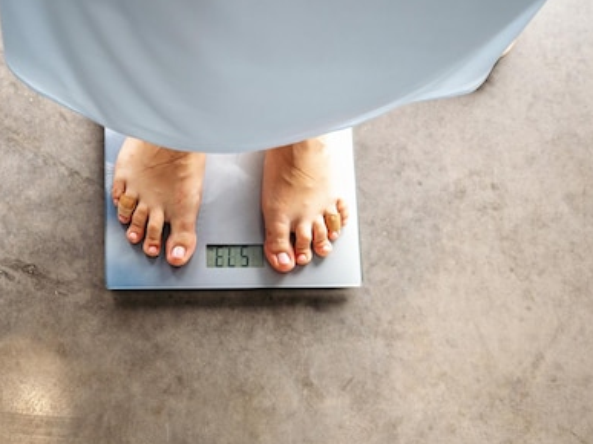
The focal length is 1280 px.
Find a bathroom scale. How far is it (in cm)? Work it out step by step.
Pixel: (233, 230)
Endpoints: (104, 242), (356, 221)
Span in pixels = sqrt((356 - 104)^2 + (242 - 221)^2) = 253 px
Real span: about 29.9 cm
Depth = focal length * real span / span in pixels = 1280 * 29.9 / 253 = 151.3 cm
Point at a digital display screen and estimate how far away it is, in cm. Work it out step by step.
Pixel: (235, 256)
Endpoints: (207, 256), (262, 256)
Span in pixels = 262 - 207 = 55 px
Real span: about 6.5 cm
Depth = focal length * real span / span in pixels = 1280 * 6.5 / 55 = 151.3 cm
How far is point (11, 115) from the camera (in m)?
1.569
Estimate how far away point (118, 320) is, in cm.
152.5
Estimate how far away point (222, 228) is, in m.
1.515
